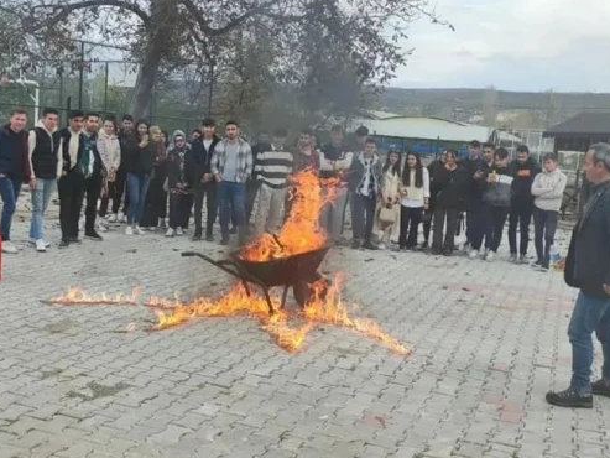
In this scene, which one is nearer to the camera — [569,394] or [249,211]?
[569,394]

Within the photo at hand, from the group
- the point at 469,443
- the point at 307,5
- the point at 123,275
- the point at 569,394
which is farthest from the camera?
the point at 307,5

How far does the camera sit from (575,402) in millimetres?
5295

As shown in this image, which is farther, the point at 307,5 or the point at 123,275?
the point at 307,5

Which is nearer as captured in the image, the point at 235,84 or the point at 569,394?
the point at 569,394

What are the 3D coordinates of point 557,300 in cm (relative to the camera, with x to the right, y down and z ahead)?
(312, 88, 951)

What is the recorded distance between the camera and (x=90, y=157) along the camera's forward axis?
35.1 ft

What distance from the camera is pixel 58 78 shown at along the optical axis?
1737 centimetres

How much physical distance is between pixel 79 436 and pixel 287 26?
36.3 ft

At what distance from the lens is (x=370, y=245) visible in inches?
513

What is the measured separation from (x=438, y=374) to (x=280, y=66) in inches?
353

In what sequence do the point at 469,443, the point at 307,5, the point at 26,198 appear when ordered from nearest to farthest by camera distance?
the point at 469,443 → the point at 307,5 → the point at 26,198

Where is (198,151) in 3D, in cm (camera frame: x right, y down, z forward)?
(-174, -126, 1222)

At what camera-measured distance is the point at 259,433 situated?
439cm

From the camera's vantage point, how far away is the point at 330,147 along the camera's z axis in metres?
12.7

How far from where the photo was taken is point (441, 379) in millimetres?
5732

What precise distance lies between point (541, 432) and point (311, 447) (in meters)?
1.52

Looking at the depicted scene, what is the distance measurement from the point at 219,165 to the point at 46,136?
2.79 m

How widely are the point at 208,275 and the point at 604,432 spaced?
546 centimetres

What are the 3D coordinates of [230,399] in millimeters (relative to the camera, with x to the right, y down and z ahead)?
(-488, 1117, 4926)

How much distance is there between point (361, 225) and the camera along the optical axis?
13187 mm

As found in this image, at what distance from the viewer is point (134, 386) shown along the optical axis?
500 centimetres

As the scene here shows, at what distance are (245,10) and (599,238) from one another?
10.7 meters
